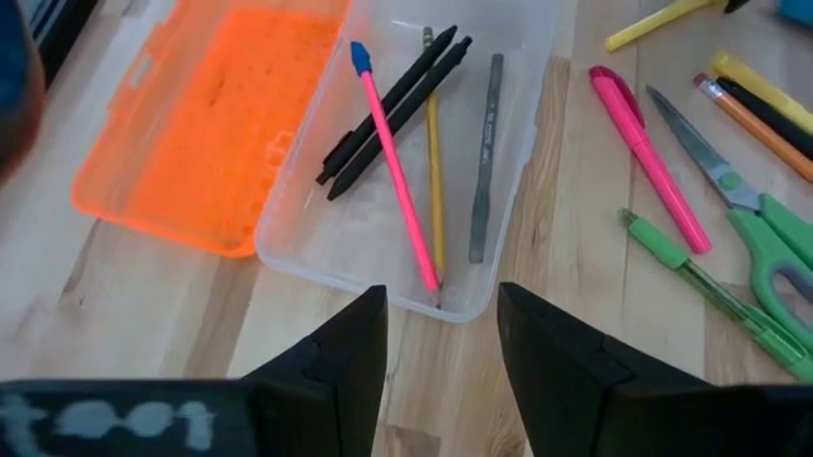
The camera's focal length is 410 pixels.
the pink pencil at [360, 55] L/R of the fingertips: Left.
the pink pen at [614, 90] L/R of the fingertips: Right.
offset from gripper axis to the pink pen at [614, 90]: Right 12 cm; up 5 cm.
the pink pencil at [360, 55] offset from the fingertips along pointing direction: 20 cm.
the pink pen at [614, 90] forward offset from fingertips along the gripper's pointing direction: 19 cm.
